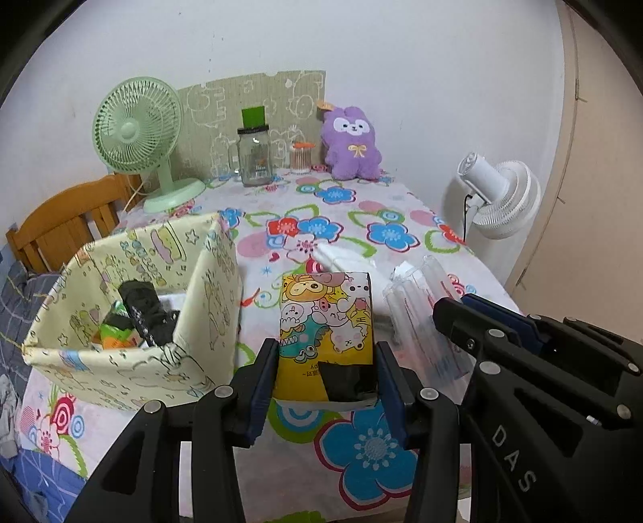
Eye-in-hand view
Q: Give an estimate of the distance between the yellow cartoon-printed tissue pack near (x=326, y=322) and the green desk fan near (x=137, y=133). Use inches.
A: 20 in
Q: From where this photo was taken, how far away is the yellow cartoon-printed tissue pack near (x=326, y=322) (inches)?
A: 5 in
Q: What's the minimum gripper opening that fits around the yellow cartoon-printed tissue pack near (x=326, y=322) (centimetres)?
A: 4 cm
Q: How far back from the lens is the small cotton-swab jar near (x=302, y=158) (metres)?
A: 0.56 m
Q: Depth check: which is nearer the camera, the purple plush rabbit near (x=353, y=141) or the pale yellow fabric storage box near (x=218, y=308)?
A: the pale yellow fabric storage box
